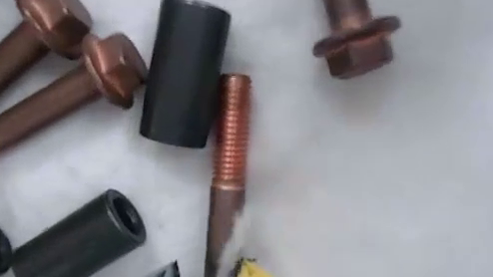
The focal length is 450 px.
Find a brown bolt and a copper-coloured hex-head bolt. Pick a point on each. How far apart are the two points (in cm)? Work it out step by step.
Brown bolt: pixel (357, 49), depth ~ 11.5 cm
Copper-coloured hex-head bolt: pixel (55, 24), depth ~ 12.0 cm
Difference across the image ~ 7.9 cm
Depth difference = 12.0 - 11.5 = 0.5 cm
Distance = sqrt(difference across the image**2 + depth difference**2) = sqrt(7.9**2 + 0.5**2) = 7.9 cm
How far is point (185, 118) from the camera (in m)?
0.123
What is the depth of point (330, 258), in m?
0.137
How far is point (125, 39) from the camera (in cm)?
12.5
